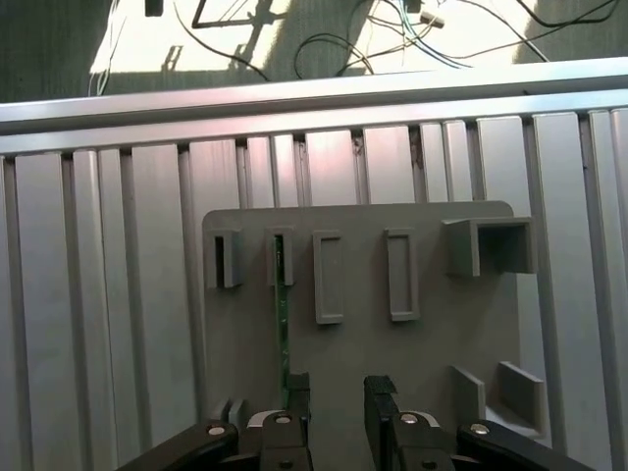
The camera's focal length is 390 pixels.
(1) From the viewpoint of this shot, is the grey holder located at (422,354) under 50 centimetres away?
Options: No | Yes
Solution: Yes
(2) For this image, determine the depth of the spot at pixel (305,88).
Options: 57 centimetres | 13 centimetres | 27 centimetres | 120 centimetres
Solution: 27 centimetres
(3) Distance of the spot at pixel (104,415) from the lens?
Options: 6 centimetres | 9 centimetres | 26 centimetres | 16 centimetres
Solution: 26 centimetres
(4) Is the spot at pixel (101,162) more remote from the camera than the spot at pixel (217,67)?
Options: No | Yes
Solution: No
